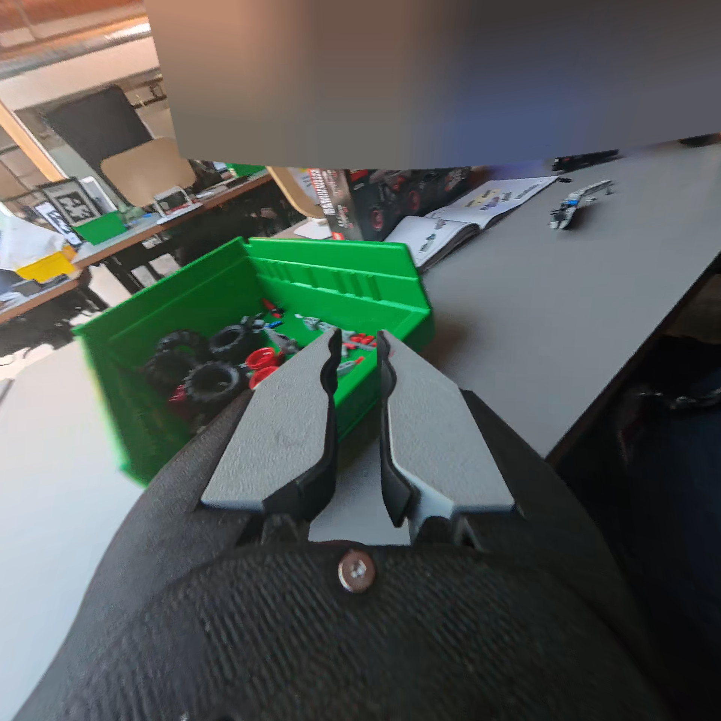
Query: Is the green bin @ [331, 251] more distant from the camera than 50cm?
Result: No
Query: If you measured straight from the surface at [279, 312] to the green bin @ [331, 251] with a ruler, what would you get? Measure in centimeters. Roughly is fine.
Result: It's about 17cm.
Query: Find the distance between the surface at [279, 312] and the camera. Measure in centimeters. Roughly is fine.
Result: Approximately 42cm.
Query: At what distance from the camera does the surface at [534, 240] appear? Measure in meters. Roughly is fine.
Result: 0.37m.
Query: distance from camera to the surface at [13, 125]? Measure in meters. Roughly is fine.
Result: Roughly 4.04m from the viewpoint.
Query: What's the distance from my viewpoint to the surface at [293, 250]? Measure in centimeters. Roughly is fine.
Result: That's 32cm.
